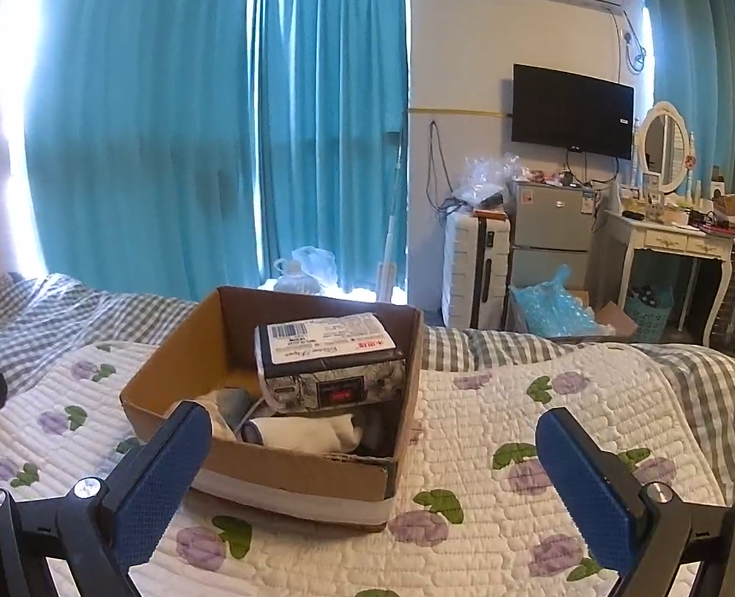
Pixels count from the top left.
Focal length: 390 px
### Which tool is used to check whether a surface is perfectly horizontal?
A spirit level

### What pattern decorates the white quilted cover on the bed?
Purple flowers with green leaves

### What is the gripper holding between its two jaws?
The gripper is not holding anything; its jaws are open.

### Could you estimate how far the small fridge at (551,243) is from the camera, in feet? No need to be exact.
5 feet

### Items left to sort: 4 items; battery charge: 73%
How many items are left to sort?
4 items

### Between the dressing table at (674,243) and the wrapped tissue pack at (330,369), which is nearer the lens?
the wrapped tissue pack

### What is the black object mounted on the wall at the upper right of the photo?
It is a flat-screen television.

